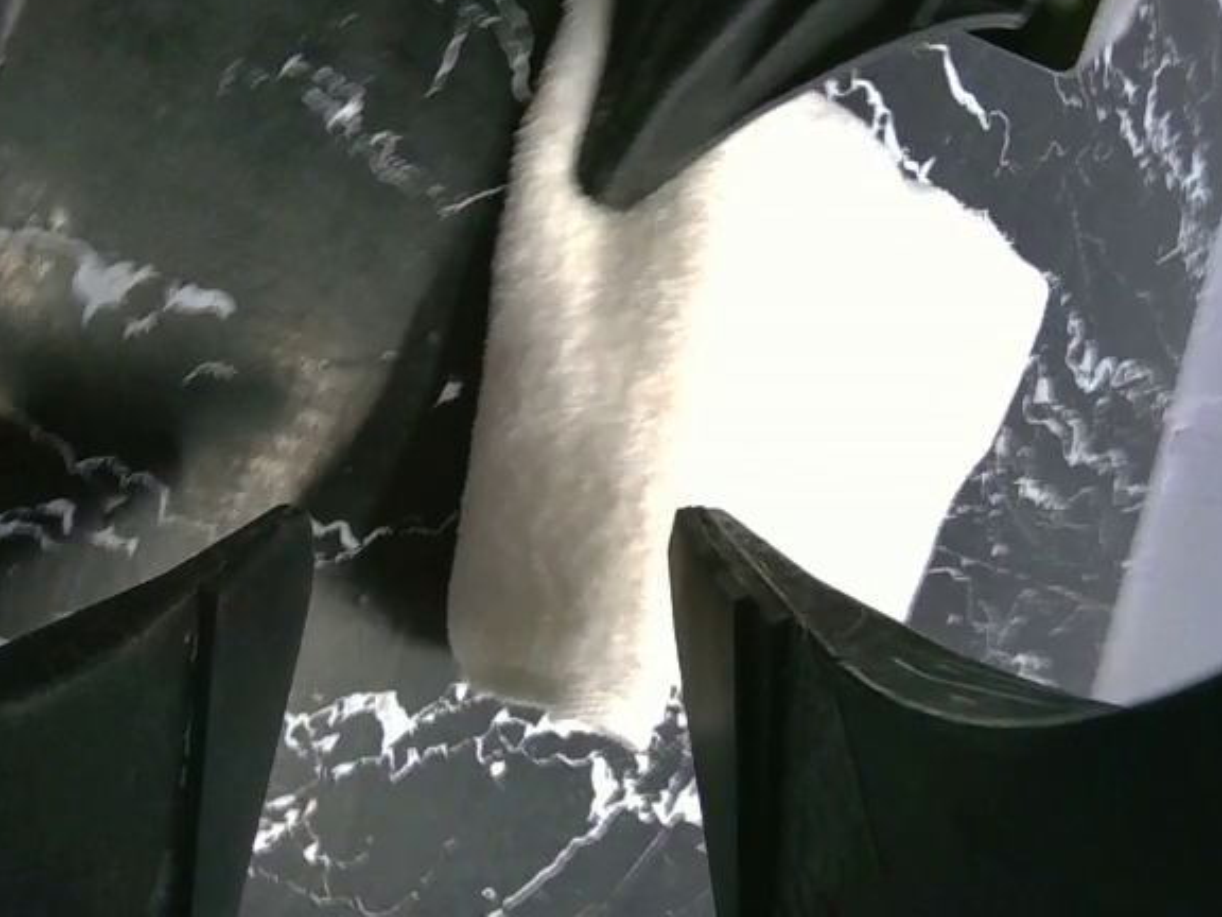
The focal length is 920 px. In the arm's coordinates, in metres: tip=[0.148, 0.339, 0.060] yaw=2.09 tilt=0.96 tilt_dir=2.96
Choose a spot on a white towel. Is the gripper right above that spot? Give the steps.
White towel: at (760, 334)
Where the gripper would land: (331, 468)
Error right in the picture ≈ 0.109 m
Error up in the picture ≈ 0.022 m
Picture right, in the arm's axes = (cos(yaw), sin(yaw)) = (cos(2.09), sin(2.09)) = (-0.496, 0.868)
Picture up, in the arm's axes = (-sin(yaw), cos(yaw)) = (-0.868, -0.496)
Move = error right × picture right + error up × picture up = 0.109 × (-0.496, 0.868) + 0.022 × (-0.868, -0.496) = (-0.073, 0.084) m
New position = tip + move = (0.148, 0.339) + (-0.073, 0.084) = (0.075, 0.423) m
Distance to move = √((-0.073)² + 0.084²) = 0.111 m
Lined up (within 0.02 m)? 0.111 ≥ 0.02, so no
